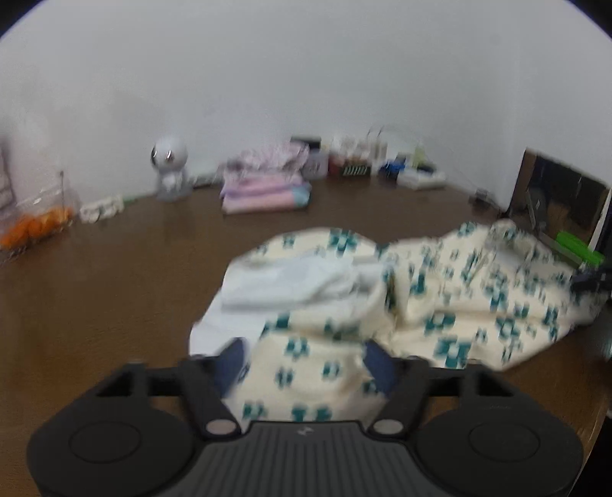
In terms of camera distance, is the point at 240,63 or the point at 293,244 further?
the point at 240,63

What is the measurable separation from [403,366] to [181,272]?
0.277 meters

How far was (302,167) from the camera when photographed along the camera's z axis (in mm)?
639

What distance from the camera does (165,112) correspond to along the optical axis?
0.521 meters

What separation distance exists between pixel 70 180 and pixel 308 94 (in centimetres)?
63.7

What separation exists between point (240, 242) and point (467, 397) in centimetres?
33.9

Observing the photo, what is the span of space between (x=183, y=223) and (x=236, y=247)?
0.139 meters

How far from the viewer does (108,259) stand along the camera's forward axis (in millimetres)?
330

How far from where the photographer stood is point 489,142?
0.940m

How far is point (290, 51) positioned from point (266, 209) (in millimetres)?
447

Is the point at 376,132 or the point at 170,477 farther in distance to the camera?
the point at 376,132

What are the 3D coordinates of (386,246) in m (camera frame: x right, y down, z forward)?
(0.112, -0.038, 0.372)

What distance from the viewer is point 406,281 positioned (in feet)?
0.807

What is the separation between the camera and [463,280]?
28.5 centimetres

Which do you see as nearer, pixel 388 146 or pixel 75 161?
pixel 75 161

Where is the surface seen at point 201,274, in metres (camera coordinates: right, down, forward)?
(-0.114, 0.000, 0.302)

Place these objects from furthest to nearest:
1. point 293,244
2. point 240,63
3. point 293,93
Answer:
point 293,93
point 240,63
point 293,244

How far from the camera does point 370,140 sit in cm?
74.7

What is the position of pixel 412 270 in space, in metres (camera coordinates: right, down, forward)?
(0.106, -0.003, 0.265)

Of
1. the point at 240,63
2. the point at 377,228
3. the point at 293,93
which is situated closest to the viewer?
the point at 377,228

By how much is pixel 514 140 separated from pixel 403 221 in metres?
1.176

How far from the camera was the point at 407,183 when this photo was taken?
2.175ft

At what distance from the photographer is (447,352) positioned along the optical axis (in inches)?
7.92
